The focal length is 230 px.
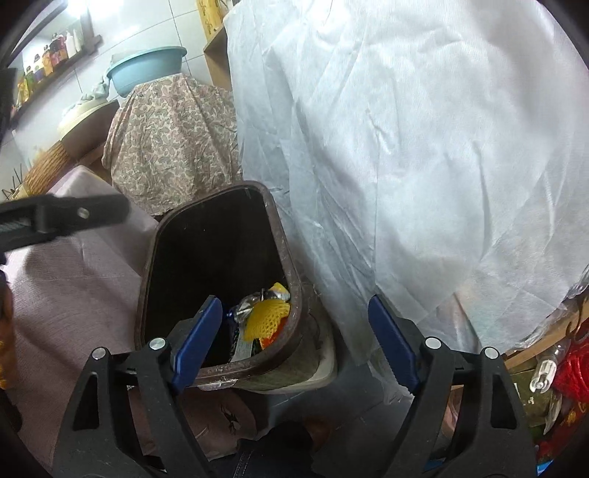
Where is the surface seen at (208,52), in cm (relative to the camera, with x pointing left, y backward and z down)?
(44.4, -80.0, -94.4)

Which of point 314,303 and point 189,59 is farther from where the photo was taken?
point 189,59

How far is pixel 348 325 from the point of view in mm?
367

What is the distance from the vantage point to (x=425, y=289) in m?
0.14

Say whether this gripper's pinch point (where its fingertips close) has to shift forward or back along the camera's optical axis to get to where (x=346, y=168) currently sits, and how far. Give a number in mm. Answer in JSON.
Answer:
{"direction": "forward", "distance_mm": 49}

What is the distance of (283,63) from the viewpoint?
19.9 centimetres

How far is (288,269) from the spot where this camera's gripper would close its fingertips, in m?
0.10

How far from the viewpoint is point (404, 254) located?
14.7cm

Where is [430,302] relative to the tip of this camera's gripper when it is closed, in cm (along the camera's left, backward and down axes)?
(-9.6, -0.8, 1.0)

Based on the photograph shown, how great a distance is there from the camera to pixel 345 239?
0.24m

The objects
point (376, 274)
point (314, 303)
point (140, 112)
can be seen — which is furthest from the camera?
point (140, 112)

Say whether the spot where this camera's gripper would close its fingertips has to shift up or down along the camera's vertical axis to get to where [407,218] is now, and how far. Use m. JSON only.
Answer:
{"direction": "up", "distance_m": 0.049}

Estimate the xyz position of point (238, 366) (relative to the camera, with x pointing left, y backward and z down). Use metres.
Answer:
(0.046, -0.159, 0.105)

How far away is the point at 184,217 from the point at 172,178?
0.48 metres

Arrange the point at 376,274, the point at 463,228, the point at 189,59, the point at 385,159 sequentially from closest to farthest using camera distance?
the point at 463,228 → the point at 385,159 → the point at 376,274 → the point at 189,59

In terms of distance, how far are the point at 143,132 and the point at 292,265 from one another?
737 mm

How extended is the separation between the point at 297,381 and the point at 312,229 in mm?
294

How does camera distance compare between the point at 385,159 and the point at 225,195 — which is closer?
the point at 385,159

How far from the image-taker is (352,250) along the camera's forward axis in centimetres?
23.6

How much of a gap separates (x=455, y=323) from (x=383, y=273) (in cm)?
7.4

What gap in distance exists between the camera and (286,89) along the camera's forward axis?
0.788ft

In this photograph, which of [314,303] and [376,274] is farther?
[314,303]

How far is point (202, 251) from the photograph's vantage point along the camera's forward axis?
1.362 ft

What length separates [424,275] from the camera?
135 mm

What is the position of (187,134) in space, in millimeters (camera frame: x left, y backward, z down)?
(374, -669, -359)

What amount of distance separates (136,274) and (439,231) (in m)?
0.35

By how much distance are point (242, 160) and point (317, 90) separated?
50.9 cm
